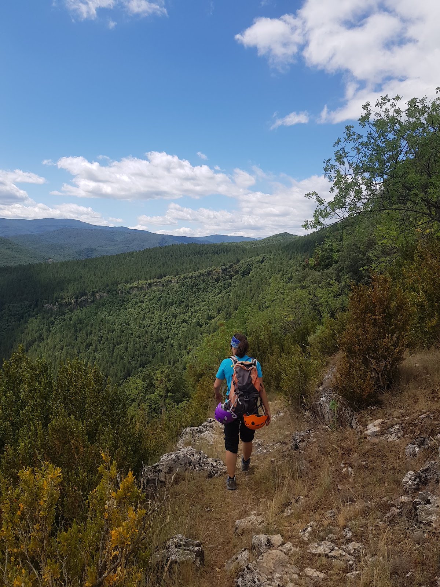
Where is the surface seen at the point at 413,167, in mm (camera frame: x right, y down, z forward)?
(5100, -3315, 7688)

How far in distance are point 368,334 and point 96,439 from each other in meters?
4.80

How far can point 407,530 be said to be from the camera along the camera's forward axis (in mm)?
2594

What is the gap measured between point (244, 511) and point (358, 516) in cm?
159

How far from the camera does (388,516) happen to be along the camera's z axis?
9.38ft

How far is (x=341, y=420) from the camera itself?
5000 millimetres

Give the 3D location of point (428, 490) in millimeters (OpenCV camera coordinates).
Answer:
(2079, 1965, 2918)

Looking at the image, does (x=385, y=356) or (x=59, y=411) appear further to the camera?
(x=385, y=356)

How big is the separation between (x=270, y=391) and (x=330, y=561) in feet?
25.1

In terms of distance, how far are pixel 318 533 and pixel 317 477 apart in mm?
1031

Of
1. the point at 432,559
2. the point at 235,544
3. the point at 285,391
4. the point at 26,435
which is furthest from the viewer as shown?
the point at 285,391

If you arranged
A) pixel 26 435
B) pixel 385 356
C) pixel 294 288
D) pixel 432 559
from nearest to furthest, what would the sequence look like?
pixel 432 559
pixel 26 435
pixel 385 356
pixel 294 288

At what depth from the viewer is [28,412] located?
5.02m

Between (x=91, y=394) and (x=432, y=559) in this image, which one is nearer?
(x=432, y=559)

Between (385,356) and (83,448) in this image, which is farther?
(385,356)

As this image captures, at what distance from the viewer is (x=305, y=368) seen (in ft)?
22.1

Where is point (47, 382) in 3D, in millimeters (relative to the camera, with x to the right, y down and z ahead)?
(-3449, 1785, 5840)

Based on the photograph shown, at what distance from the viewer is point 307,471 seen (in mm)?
4129

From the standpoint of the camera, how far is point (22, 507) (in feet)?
6.81

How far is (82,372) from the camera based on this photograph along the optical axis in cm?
608

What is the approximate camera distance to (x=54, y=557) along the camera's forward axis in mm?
2047

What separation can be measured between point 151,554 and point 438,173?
9.35 metres

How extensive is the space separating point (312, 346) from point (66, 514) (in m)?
8.83
